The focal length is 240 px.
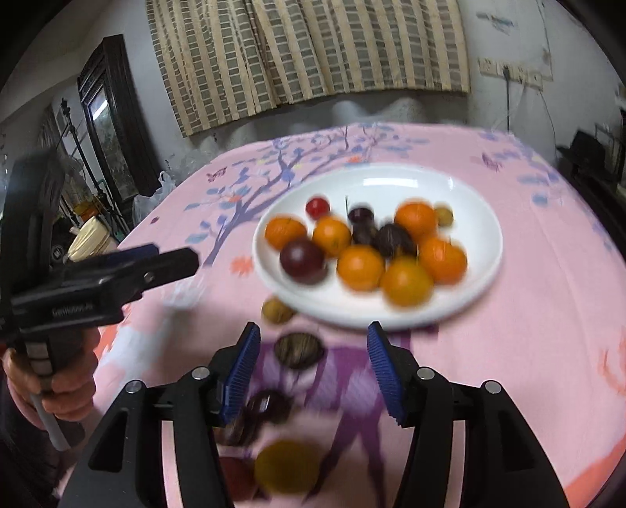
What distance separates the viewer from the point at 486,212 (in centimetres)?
20.1

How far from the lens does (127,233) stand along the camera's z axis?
1596 millimetres

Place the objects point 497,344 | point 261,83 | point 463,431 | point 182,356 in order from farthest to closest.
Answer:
point 261,83 > point 182,356 > point 497,344 > point 463,431

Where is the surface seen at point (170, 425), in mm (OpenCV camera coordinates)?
(-123, 136, 144)

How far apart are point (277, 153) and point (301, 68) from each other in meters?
0.51

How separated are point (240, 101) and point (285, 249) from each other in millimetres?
972

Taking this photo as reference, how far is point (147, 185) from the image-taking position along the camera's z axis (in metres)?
1.24

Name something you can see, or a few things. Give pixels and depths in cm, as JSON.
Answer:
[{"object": "small red fruit", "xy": [317, 207], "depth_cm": 27.3}, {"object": "white plate", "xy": [411, 180], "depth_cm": 29.1}, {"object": "orange", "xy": [407, 281], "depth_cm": 15.9}, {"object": "dark fruit", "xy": [299, 350], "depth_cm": 16.2}]

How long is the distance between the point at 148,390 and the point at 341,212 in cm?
27.5

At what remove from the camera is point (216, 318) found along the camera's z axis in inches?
8.75

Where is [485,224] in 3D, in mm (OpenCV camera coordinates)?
(174, -43, 197)

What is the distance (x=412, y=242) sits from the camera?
0.592ft

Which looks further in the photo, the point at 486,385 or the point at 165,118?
the point at 165,118

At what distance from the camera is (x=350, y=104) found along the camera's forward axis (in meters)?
0.86

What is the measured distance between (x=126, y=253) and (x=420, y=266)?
9.66 inches

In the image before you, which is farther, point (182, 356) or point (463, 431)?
point (182, 356)

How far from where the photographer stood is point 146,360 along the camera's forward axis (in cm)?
19.8

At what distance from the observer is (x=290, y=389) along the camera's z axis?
160 mm
